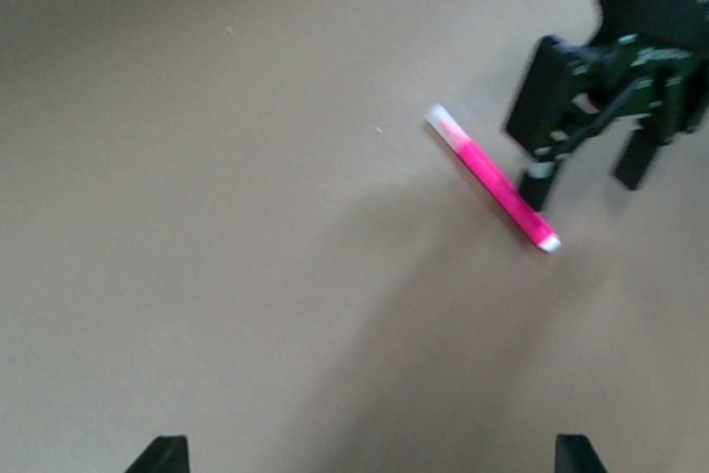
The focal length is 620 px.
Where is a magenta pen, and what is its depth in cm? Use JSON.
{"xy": [495, 184], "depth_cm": 44.7}
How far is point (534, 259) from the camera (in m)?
0.438
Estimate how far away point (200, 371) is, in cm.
34.0
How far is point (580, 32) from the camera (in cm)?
57.6
